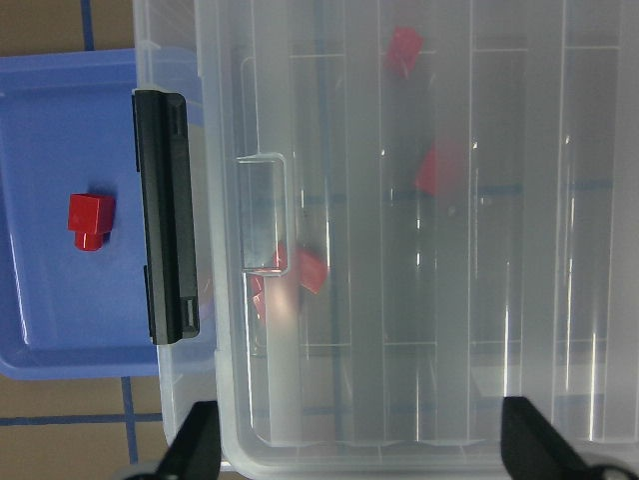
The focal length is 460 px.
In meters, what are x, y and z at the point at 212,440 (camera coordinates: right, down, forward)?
(-0.032, 0.058, 0.136)

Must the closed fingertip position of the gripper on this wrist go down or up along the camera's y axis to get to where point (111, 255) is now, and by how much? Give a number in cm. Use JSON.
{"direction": "up", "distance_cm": 4.3}

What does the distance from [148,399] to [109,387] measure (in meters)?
0.045

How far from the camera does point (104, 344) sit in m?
0.506

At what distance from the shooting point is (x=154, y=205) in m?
0.305

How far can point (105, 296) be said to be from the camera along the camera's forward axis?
0.500 meters

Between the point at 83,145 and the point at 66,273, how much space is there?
0.452 ft

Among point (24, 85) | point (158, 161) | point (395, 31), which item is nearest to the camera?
point (395, 31)

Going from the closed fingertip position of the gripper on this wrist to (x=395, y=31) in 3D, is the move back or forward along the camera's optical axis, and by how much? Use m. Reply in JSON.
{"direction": "forward", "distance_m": 0.078}

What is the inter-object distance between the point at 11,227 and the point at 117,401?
0.722ft

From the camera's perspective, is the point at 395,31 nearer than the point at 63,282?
Yes

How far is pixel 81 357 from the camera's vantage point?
0.499 meters

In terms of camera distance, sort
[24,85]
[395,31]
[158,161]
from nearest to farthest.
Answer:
1. [395,31]
2. [158,161]
3. [24,85]

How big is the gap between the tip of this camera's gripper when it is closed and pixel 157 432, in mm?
440

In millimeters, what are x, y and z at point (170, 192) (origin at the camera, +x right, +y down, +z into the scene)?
(-100, -33, 306)

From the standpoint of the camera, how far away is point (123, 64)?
44.6cm

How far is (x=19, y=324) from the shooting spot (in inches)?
19.82

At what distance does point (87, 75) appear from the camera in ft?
1.499

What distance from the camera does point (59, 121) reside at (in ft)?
1.568

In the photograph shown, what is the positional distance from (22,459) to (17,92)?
0.409 metres

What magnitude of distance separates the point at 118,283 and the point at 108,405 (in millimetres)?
141

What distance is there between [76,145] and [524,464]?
1.633ft

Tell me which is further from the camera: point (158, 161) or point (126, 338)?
point (126, 338)

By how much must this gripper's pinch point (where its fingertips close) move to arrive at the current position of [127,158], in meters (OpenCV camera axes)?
(-0.215, -0.144, 0.322)

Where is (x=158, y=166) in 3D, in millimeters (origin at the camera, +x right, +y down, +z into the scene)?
(-108, -50, 306)

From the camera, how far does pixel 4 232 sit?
0.489 meters

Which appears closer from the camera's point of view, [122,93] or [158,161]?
[158,161]
